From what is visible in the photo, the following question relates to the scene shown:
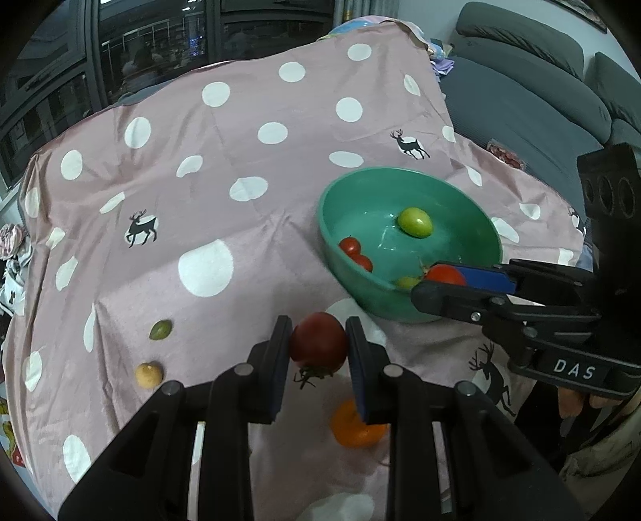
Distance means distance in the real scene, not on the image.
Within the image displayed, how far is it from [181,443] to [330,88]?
677mm

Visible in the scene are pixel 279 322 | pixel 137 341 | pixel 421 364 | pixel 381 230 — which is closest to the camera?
pixel 279 322

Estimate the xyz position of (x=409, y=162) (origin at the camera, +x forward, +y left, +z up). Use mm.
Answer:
(486, -193, 219)

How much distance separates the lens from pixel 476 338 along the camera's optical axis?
21.6cm

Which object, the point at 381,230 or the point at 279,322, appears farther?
the point at 381,230

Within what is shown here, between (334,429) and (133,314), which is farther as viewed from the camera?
(133,314)

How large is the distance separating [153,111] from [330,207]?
0.48 m

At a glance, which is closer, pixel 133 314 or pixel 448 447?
pixel 448 447

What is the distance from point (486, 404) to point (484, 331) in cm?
5.2

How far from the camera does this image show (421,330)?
22.7 centimetres

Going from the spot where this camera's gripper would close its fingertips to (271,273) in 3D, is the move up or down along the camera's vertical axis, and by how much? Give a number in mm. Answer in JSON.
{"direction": "up", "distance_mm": 23}

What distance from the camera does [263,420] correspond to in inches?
2.59

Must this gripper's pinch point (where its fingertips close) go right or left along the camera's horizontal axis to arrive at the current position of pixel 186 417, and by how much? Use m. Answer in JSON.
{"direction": "left", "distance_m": 0.042}

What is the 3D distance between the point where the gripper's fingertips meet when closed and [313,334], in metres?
0.03

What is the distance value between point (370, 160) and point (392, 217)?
18.9 cm

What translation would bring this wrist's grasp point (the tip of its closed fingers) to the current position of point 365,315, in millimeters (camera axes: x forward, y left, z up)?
(89, -41, -14)

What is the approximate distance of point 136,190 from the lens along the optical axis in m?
0.40

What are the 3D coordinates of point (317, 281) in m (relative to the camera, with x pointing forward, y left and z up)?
(0.245, 0.004, -0.020)

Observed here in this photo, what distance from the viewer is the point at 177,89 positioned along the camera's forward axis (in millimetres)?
387

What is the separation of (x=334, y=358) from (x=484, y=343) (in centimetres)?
20.7

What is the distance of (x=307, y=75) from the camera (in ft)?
1.62

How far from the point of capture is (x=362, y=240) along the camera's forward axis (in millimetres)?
313

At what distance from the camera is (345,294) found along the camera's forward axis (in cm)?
23.0

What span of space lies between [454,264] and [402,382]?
0.323ft

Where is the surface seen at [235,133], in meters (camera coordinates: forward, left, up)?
(0.479, 0.195, 0.292)

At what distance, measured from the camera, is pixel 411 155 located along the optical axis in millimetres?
521

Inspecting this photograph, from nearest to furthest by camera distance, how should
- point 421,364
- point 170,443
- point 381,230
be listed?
point 170,443
point 421,364
point 381,230
